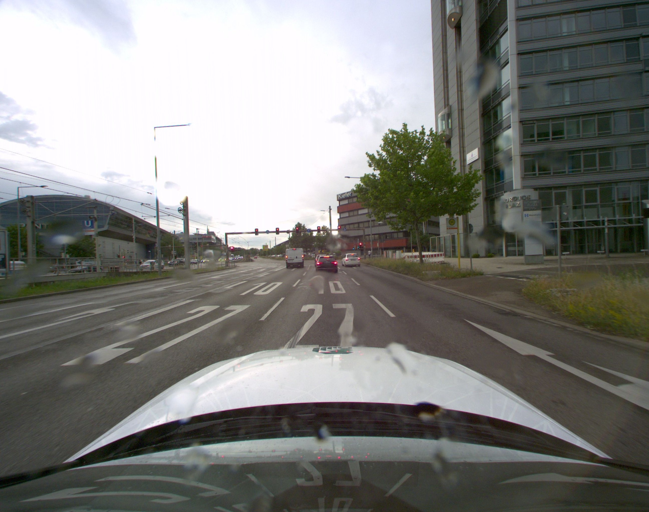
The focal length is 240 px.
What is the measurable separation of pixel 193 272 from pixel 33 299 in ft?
39.9

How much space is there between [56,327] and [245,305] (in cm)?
401

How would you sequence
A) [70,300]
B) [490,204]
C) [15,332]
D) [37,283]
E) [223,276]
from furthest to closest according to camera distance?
1. [490,204]
2. [223,276]
3. [37,283]
4. [70,300]
5. [15,332]

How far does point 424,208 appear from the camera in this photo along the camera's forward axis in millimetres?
13624

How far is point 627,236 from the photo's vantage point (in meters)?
25.0

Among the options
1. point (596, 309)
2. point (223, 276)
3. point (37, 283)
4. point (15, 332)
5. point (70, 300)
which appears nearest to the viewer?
point (596, 309)

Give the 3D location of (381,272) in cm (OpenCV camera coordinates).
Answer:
(379, 130, 1751)

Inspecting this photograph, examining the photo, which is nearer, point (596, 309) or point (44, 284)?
point (596, 309)

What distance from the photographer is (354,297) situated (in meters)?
8.44

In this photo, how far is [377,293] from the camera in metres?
9.15

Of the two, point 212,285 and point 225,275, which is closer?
point 212,285

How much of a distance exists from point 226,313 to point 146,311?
2.42m

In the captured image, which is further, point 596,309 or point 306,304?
point 306,304

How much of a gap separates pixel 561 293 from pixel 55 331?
467 inches

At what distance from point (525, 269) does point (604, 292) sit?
35.1 ft

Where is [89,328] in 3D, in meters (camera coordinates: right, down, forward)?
(-5.22, 1.58, 5.28)

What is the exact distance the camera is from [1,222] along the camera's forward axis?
5490 centimetres

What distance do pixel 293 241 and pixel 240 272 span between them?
49541 millimetres

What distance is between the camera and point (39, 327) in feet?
17.5

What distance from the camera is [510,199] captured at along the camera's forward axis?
24.7 metres

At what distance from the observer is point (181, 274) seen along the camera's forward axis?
19.4 metres

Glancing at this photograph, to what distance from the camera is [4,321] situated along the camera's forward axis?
19.8 ft

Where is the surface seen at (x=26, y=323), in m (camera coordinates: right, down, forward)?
(-7.10, 1.59, 5.70)
